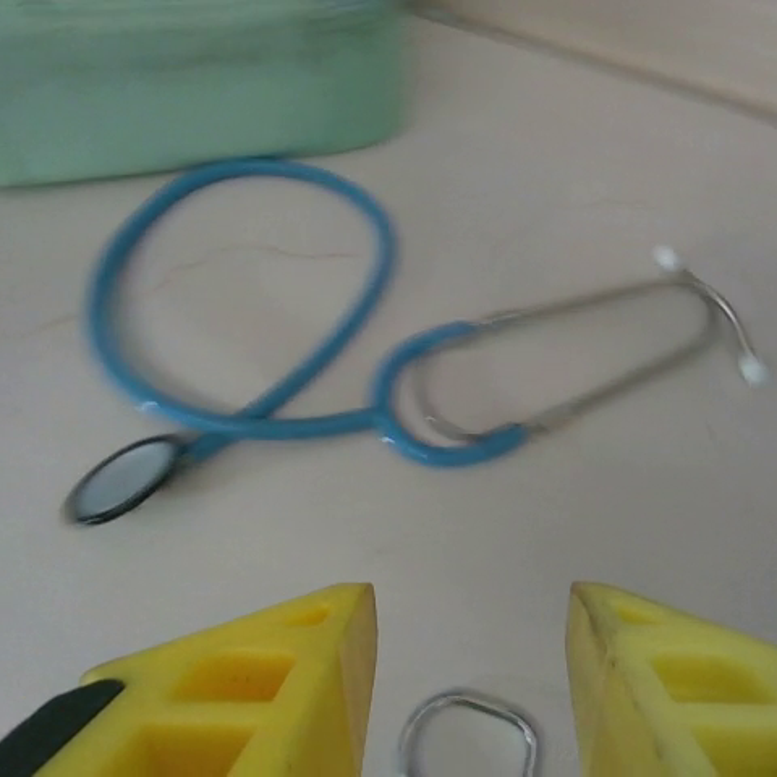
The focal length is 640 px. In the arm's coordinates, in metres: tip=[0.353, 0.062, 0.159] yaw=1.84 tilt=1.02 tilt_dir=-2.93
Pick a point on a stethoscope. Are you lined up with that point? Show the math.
Stethoscope: at (309, 428)
Where the gripper would land if it went straight down: (427, 708)
Offset right in the picture ≈ -0.052 m
Offset up in the picture ≈ 0.102 m
Picture right, in the arm's axes = (cos(yaw), sin(yaw)) = (cos(1.84), sin(1.84)) = (-0.266, 0.964)
Picture up, in the arm's axes = (-sin(yaw), cos(yaw)) = (-0.964, -0.266)
Move = offset right · picture right + offset up · picture up = -0.052 · (-0.266, 0.964) + 0.102 · (-0.964, -0.266) = (-0.084, -0.077) m
Goal = tip + move = (0.353, 0.062) + (-0.084, -0.077) = (0.269, -0.015) m
Distance to move = √((-0.084)² + (-0.077)²) = 0.114 m
Lined up (within 0.02 m)? 0.114 ≥ 0.02, so no
